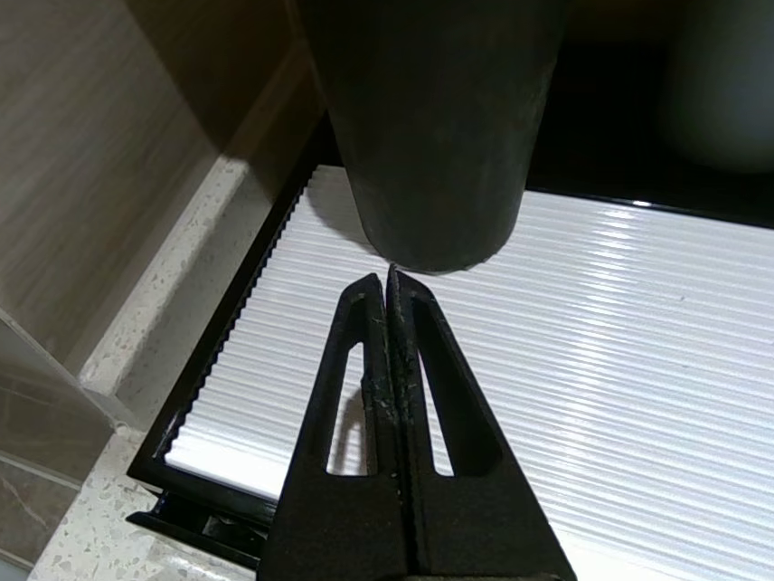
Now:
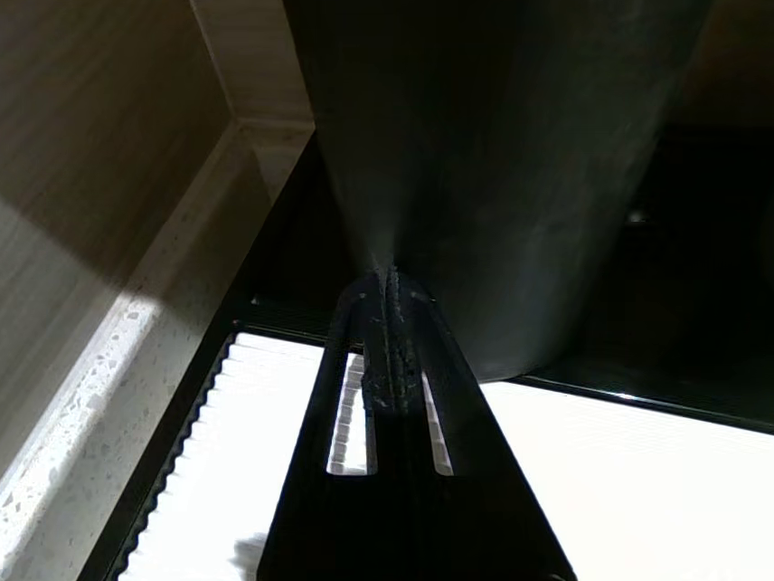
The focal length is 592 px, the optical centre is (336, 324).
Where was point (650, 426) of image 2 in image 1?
[576, 208]
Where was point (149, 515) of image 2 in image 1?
[268, 259]
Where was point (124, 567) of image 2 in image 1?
[255, 284]
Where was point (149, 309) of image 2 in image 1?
[240, 167]
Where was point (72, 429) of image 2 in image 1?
[194, 237]
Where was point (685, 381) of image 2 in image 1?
[600, 186]
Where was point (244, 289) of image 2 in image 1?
[319, 140]
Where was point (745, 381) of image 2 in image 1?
[635, 185]
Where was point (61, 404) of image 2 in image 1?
[185, 222]
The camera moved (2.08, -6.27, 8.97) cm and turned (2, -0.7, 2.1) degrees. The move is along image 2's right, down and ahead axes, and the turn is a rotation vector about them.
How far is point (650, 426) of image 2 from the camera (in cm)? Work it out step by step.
Same point in image 1: (576, 208)
Lens distortion: small
Without the rotation = (576, 208) rotated by (-2, 0.7, -2.1) degrees = (579, 220)
Parallax in y = 220 - 426 = -206 px
Pixels from centre = 220 - 324 = -104 px
Depth = (focal length * move down - pixels from centre * move ahead) / parallax = (592 * (-6.27) - (-104) * 8.97) / (-206) = (-3711.84 - (-932.88)) / (-206) = -2778.96 / (-206) = 13.5 cm
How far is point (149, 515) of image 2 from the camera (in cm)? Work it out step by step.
Same point in image 1: (268, 259)
Lens distortion: small
Without the rotation = (268, 259) rotated by (-2, 0.7, -2.1) degrees = (274, 282)
Parallax in y = 282 - 515 = -233 px
Pixels from centre = 282 - 324 = -42 px
Depth = (focal length * move down - pixels from centre * move ahead) / parallax = (592 * (-6.27) - (-42) * 8.97) / (-233) = (-3711.84 - (-376.74)) / (-233) = -3335.1 / (-233) = 14.3 cm
